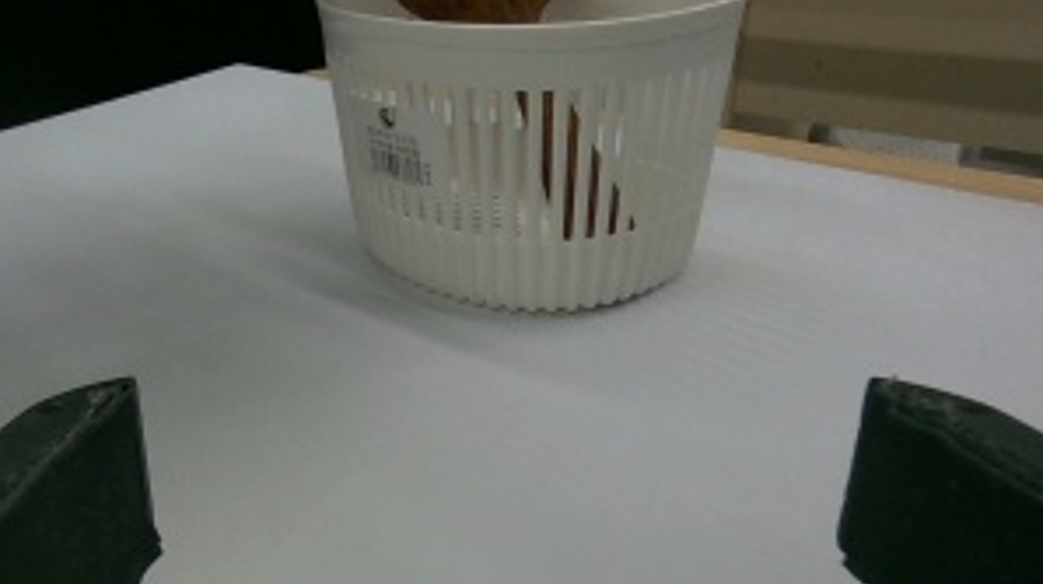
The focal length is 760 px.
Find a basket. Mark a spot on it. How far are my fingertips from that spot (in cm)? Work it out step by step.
Where the fingertips would meet: at (485, 404), depth ≈ 11.2 cm
Basket: at (526, 131), depth ≈ 23.9 cm
Forward = object depth − fingertip depth = 23.9 − 11.2 = 12.7 cm
Right of the fingertips ≈ 2.3 cm
Down from the fingertips ≈ -7.8 cm
Straight-line distance = √(forward² + right² + down²) = √(12.7² + 2.3² + (-7.8)²) = 15.1 cm
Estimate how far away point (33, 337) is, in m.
0.292
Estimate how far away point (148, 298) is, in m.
0.312
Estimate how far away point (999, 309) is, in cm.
26.5
